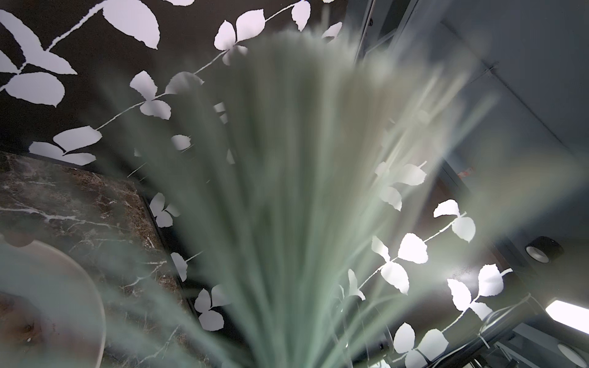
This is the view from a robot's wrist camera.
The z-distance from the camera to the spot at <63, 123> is 0.481 meters.
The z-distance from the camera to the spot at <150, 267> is 0.599 meters.
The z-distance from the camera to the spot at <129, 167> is 0.722 meters.
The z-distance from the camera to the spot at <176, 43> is 0.476 meters.
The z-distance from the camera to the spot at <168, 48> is 0.477 meters.
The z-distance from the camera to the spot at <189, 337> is 0.582 meters.
